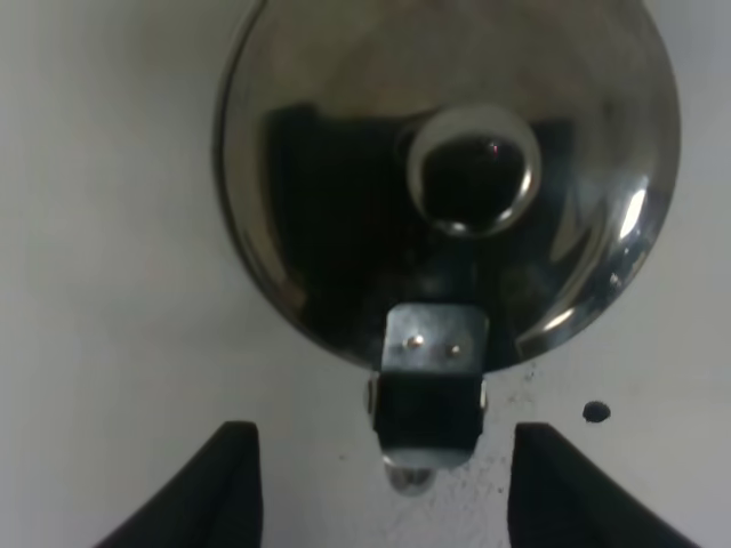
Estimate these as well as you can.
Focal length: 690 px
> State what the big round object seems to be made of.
It seems to be made of shiny, polished metal.
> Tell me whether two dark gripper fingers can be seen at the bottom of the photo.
Yes, both are visible.
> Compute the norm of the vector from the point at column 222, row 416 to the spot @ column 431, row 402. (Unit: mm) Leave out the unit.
121
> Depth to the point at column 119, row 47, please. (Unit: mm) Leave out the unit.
199
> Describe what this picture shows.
A shiny, round metal object that looks like a pot lid, with a round knob in the middle and a bracket at its lower edge, sits against a pale surface with two dark gripper fingers below it.
